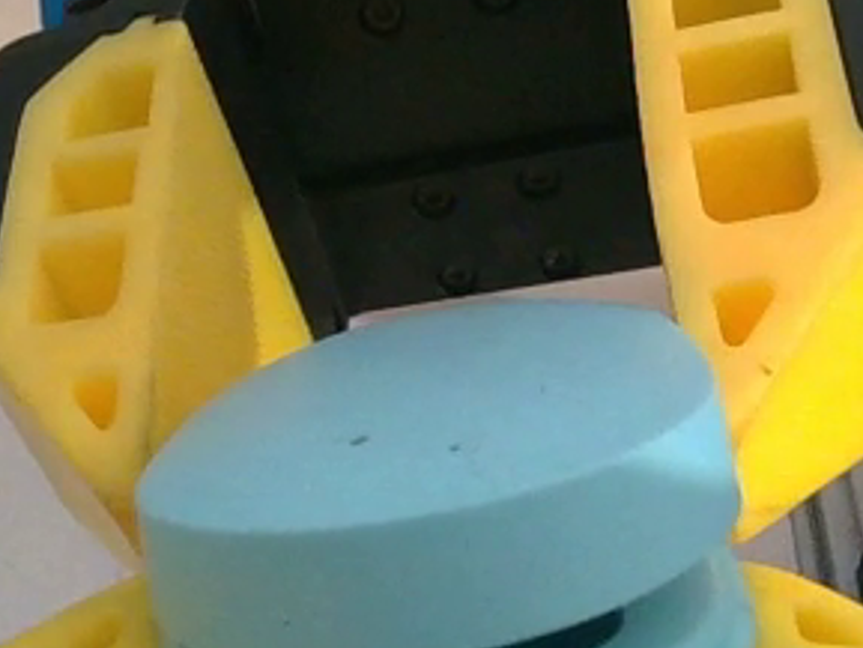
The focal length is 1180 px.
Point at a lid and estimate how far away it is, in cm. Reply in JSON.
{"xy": [455, 482], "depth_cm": 6.5}
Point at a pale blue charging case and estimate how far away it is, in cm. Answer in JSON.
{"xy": [455, 610], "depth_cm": 6.3}
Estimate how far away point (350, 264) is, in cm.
17.9
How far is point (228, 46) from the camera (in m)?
0.153
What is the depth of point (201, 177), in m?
0.135
